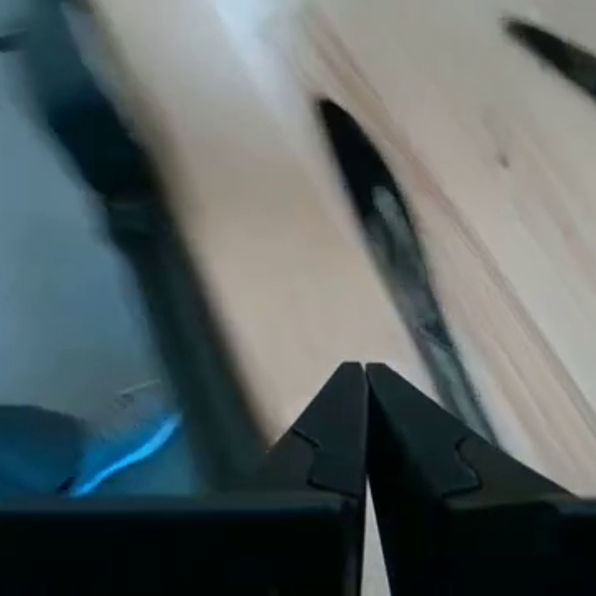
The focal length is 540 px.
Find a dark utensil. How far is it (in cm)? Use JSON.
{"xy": [389, 249], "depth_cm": 20.6}
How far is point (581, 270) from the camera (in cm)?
20.0
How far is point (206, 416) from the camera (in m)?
0.177
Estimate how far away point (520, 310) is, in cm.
19.3
